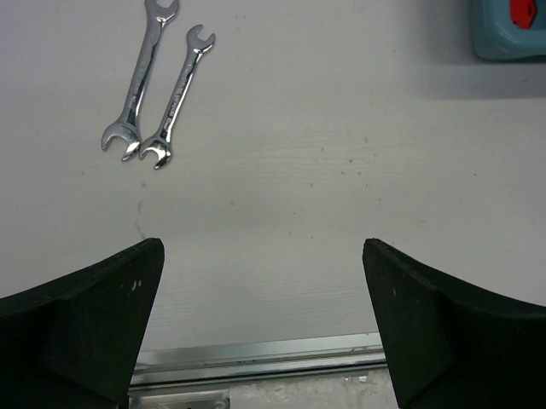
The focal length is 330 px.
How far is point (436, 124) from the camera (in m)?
0.365
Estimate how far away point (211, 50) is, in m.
0.345
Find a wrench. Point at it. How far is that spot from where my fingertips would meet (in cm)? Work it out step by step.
Where the fingertips would meet: pixel (262, 245), depth: about 14.9 cm
Wrench: pixel (158, 144), depth: about 33.8 cm
Ahead = object depth - fingertip depth = 33.8 - 14.9 = 18.9 cm
Right of the fingertips: about -11.3 cm
Down from the fingertips: about -8.2 cm
Total distance = sqrt(ahead^2 + right^2 + down^2) = sqrt(18.9^2 + (-11.3)^2 + (-8.2)^2) = 23.5 cm
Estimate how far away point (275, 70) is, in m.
0.351
